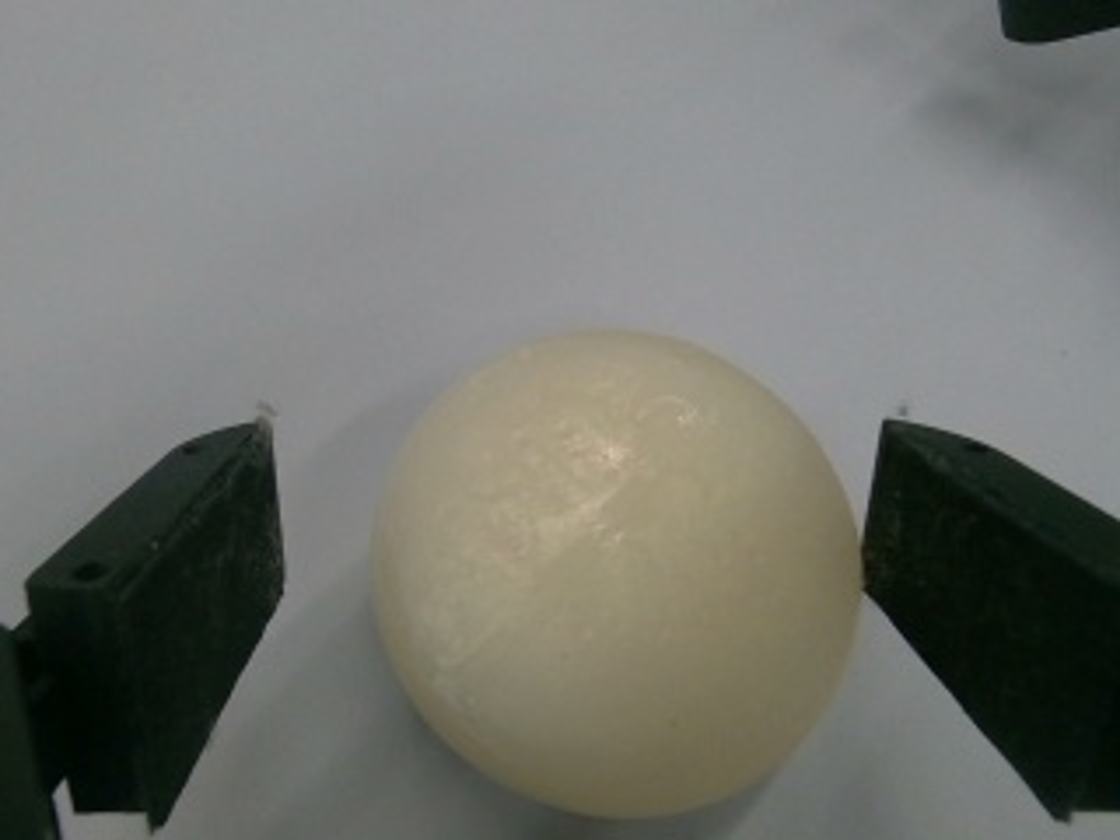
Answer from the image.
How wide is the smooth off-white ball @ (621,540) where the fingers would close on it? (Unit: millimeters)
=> Close to 64 mm.
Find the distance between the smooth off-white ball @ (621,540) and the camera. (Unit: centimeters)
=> About 9.4 cm.
